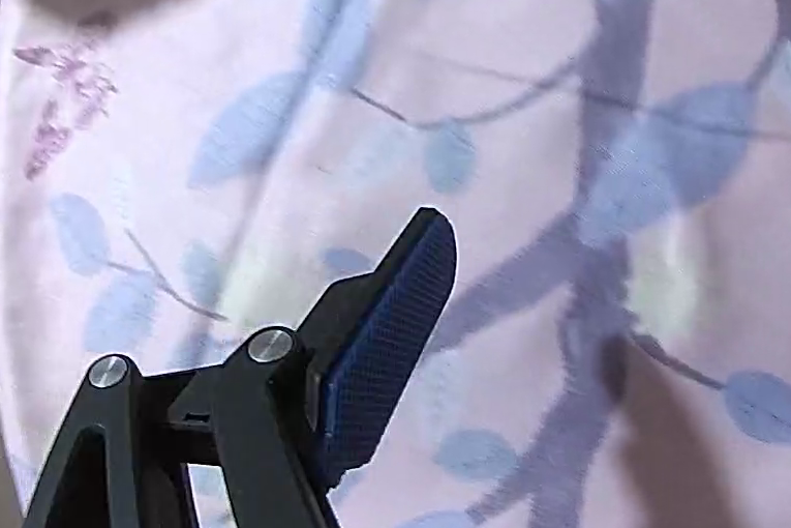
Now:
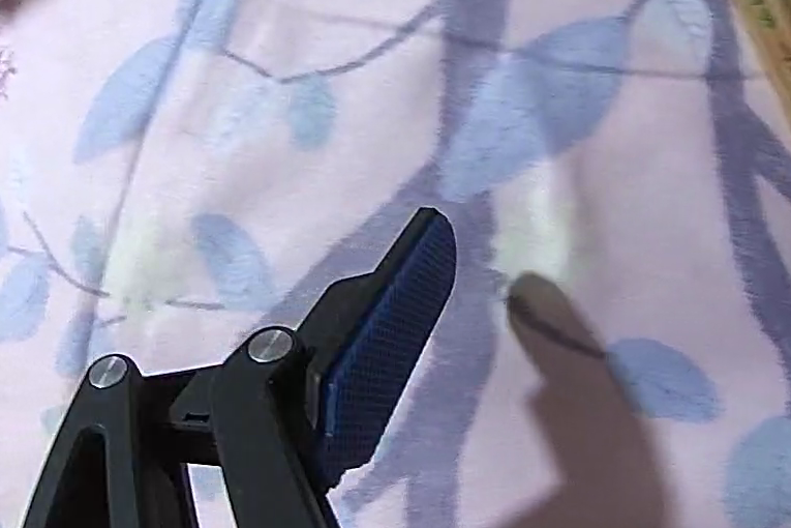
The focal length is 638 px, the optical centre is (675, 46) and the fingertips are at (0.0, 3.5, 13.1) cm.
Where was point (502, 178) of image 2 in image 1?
[637, 227]
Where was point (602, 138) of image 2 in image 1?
[730, 194]
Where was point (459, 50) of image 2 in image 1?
[596, 107]
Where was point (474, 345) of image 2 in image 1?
[605, 374]
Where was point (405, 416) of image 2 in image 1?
[531, 436]
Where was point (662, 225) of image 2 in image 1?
[779, 272]
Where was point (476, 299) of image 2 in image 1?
[609, 334]
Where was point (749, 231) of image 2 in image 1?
out of view
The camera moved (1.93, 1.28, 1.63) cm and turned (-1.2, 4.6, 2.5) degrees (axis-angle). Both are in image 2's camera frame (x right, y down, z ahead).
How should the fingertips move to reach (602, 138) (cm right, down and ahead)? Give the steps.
Same point in image 1: (730, 194)
Lens distortion: small
With the camera's turn undone = (730, 194) rotated by (1.2, -4.6, -2.5) degrees = (685, 178)
Disparity in x = 685 - 602 = 83 px
Pixels from centre = 685 - 675 = 10 px
Depth = (focal length · move right - pixels from centre · move ahead) / disparity = (638 · 1.93 - 10 · 1.63) / 83 = (1231.34 - 16.3) / 83 = 1215.04 / 83 = 14.6 cm
Right of the camera = (x - centre x) · depth / focal length = (602 - 675) · 14.6 / 638 = -1.7 cm
Down from the camera = (y - centre y) · depth / focal length = (138 - 46) · 14.6 / 638 = 2.1 cm
Offset = (right, down, depth) - fingertips = (-1.7, 2.1, 14.6) - (0.0, 3.5, 13.1) = (-1.7, -1.4, 1.5) cm
Would closing now pinch that exact spot? no
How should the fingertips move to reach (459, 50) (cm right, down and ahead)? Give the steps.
Same point in image 1: (596, 107)
Lens distortion: too large to triangulate
Depth ≈ 14.9 cm
Right of the camera ≈ -5.3 cm
Down from the camera ≈ 0.1 cm
Offset = (right, down, depth) - fingertips = (-5.3, 0.1, 14.9) - (0.0, 3.5, 13.1) = (-5.3, -3.4, 1.8) cm
Would closing now pinch that exact spot? no
